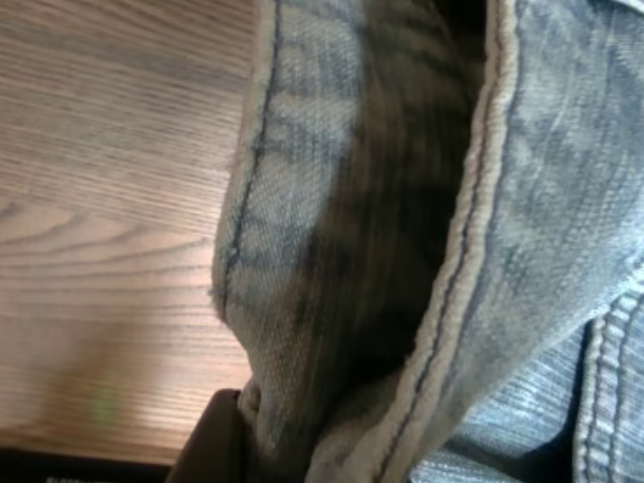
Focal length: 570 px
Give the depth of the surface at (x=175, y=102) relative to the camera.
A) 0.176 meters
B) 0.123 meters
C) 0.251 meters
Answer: C
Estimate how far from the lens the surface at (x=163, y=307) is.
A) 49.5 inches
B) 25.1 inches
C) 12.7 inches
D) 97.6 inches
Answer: C
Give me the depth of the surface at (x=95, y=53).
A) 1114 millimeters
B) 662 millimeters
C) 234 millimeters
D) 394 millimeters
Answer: C
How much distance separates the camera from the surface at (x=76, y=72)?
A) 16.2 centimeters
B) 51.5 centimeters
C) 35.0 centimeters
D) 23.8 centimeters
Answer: D
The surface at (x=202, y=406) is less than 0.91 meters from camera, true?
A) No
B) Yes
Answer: B
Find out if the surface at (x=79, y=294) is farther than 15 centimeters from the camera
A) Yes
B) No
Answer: A
